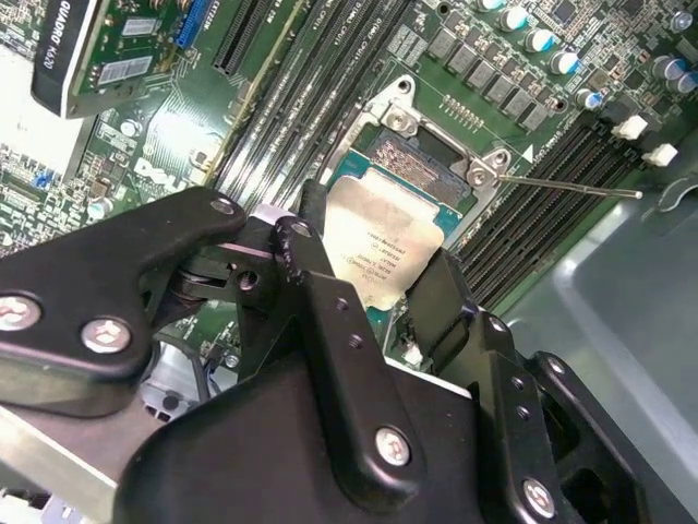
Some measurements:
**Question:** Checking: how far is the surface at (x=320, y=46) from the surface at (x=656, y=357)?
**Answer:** 179 millimetres.

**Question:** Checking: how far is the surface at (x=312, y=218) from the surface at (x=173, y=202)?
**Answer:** 40 millimetres.

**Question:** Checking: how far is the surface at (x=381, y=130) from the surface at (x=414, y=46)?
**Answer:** 37 millimetres.

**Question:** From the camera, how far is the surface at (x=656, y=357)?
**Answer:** 160 millimetres.

